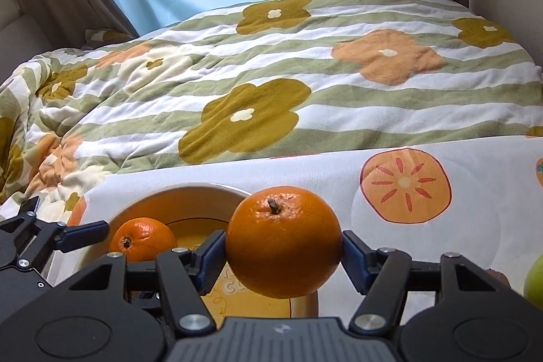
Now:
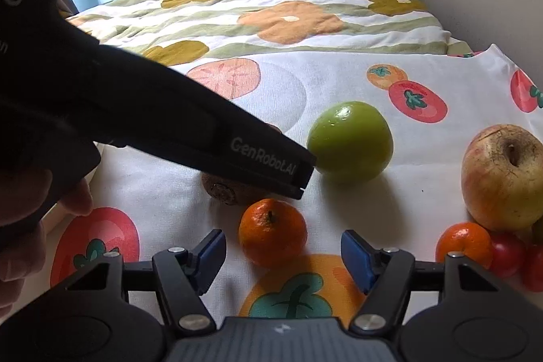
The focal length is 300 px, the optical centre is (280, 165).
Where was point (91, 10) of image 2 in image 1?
[155, 34]
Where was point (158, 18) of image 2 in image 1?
[237, 46]
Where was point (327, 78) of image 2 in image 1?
[508, 183]
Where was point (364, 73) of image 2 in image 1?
[533, 172]
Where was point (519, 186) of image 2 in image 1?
out of view
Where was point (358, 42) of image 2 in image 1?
[461, 82]
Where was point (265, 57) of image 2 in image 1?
[442, 152]
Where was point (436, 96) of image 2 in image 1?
out of view
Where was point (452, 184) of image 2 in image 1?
out of view
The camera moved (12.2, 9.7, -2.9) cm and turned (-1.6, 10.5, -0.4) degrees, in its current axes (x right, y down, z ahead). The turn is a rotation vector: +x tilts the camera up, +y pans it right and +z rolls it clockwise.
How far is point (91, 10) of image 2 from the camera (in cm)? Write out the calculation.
In image 1: (155, 34)
Lens distortion: too large to triangulate
Depth ≈ 93.1 cm
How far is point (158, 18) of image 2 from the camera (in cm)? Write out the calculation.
In image 1: (237, 46)
Lens distortion: too large to triangulate
Depth ≈ 84.9 cm
